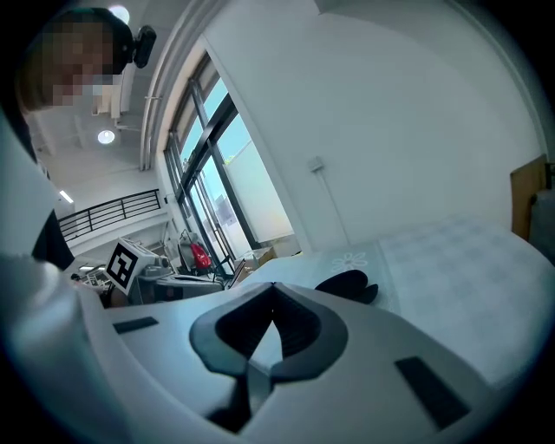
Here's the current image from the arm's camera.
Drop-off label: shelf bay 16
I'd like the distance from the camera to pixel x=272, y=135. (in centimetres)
~91 cm.

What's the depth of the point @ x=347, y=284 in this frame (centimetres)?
~33 cm.

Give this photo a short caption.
Gripper's view of a bright, high-ceilinged room

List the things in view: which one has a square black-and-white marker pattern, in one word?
Cube

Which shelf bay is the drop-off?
The drop-off is shelf bay 16.

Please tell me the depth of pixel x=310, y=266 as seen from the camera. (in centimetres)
~59 cm.

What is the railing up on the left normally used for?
It is normally used to keep people from falling off a raised level.

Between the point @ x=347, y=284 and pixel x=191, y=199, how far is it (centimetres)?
~325 cm.

